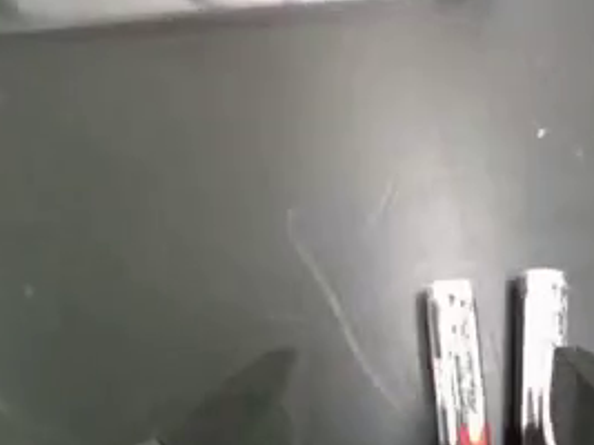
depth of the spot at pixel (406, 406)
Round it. It's 14 centimeters away.
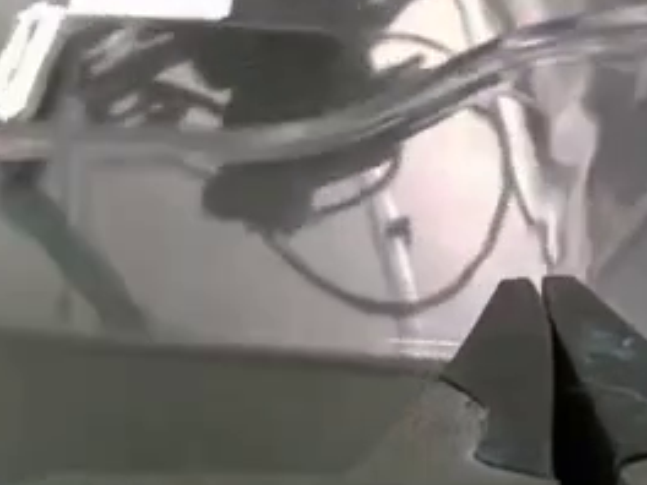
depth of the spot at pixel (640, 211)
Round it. It's 17 centimeters away.
